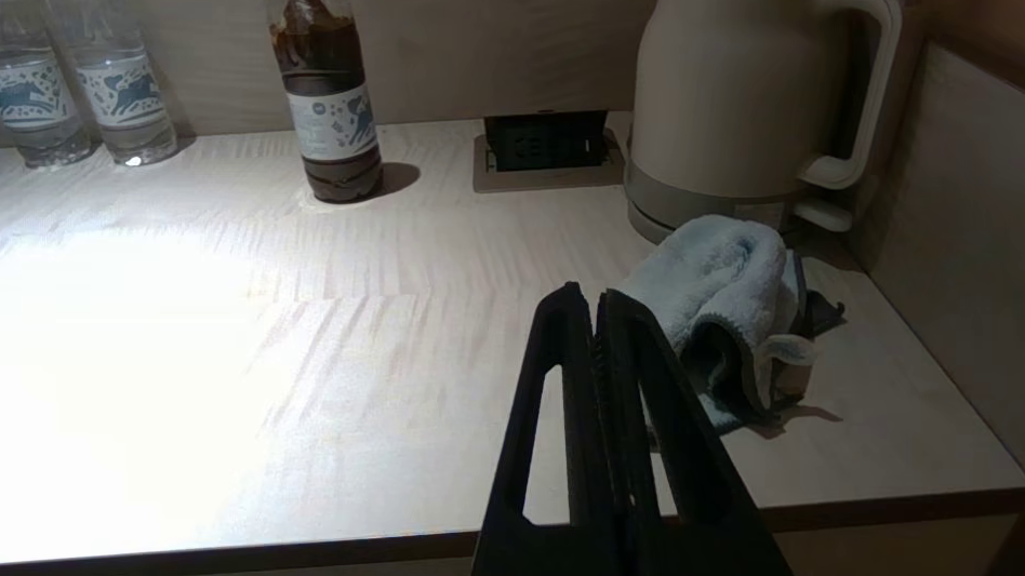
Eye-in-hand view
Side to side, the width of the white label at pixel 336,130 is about 6.1 cm.
